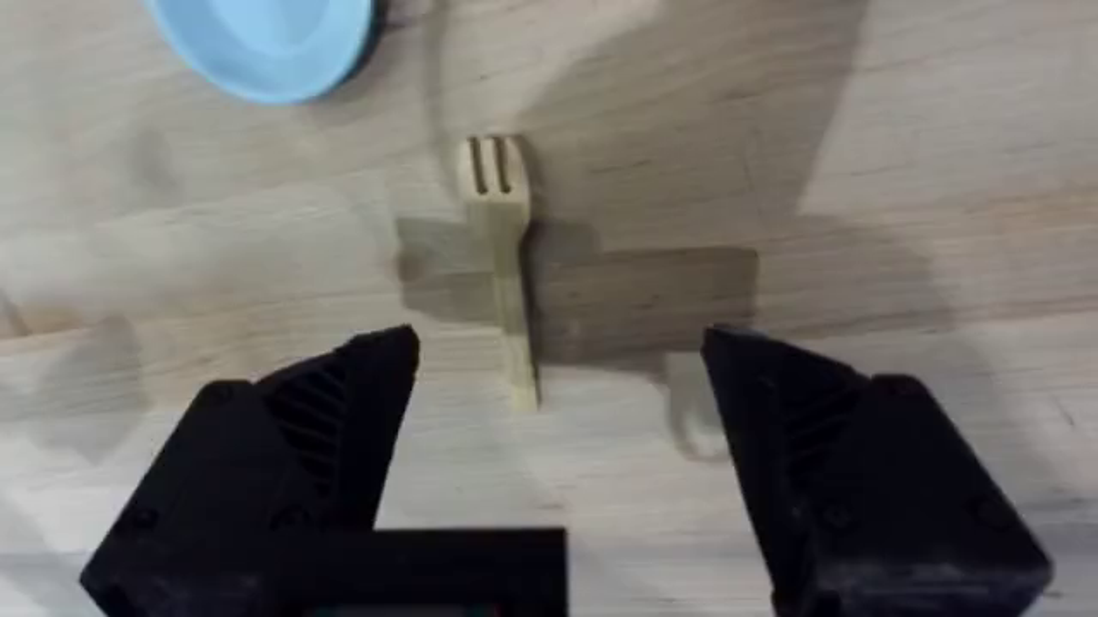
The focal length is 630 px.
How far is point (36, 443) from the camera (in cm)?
33.0
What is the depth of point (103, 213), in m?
0.260
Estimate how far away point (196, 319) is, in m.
0.276
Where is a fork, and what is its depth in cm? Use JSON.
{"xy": [501, 257], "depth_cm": 23.5}
